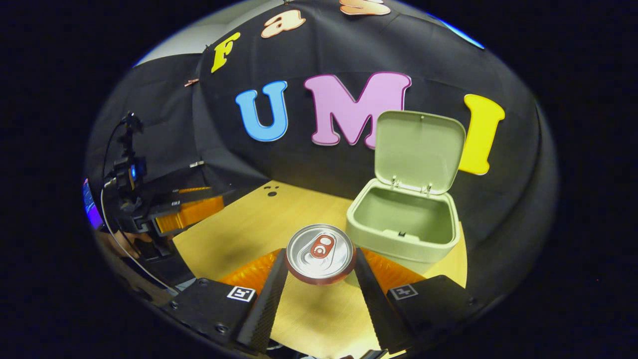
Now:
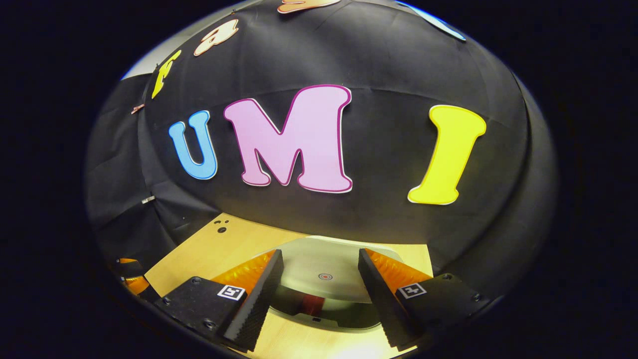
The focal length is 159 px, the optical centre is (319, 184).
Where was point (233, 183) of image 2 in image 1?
[298, 145]
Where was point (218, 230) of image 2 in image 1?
[268, 194]
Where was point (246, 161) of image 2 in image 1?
[320, 123]
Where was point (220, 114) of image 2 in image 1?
[299, 85]
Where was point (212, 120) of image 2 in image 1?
[288, 90]
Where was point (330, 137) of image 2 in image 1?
[395, 108]
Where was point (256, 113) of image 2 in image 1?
[336, 85]
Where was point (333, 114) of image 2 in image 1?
[398, 92]
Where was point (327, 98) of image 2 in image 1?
[394, 81]
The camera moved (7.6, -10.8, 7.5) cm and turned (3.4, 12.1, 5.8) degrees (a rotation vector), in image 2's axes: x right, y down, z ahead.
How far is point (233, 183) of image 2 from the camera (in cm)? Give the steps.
Same point in image 1: (298, 145)
Lens distortion: too large to triangulate
Depth by eye ≈ 46.4 cm
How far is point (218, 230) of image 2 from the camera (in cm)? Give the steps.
Same point in image 1: (268, 194)
Lens distortion: too large to triangulate
Depth by eye ≈ 60.2 cm
